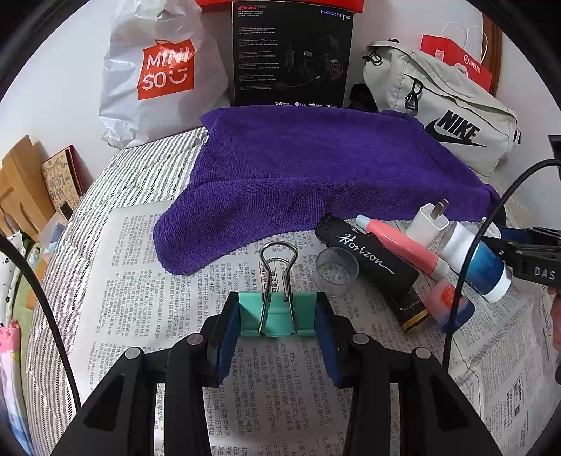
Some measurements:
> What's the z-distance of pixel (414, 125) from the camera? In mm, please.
274 millimetres
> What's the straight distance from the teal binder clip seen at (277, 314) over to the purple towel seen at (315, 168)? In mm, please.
161 millimetres
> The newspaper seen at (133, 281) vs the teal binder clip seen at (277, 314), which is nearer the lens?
The teal binder clip
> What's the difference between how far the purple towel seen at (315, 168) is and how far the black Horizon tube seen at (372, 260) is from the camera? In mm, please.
88 millimetres
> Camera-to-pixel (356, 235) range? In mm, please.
137 millimetres
